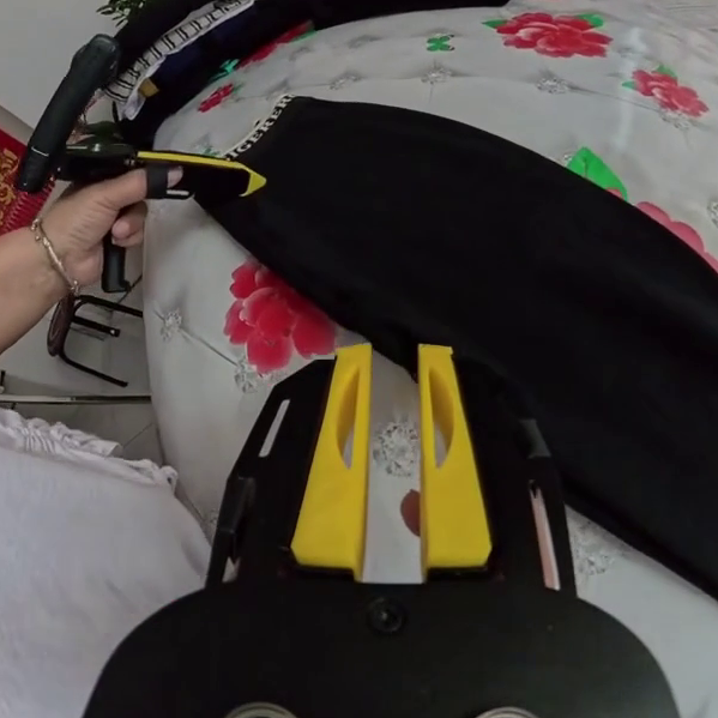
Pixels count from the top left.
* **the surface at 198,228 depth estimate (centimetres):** 36.7
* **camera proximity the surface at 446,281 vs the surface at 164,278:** surface at 446,281
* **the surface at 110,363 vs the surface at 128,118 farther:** surface at 110,363
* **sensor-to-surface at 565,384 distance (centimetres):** 17.0
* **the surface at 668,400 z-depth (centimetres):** 14.2
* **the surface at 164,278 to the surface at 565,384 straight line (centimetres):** 41.9
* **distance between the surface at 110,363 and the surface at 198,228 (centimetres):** 234.6
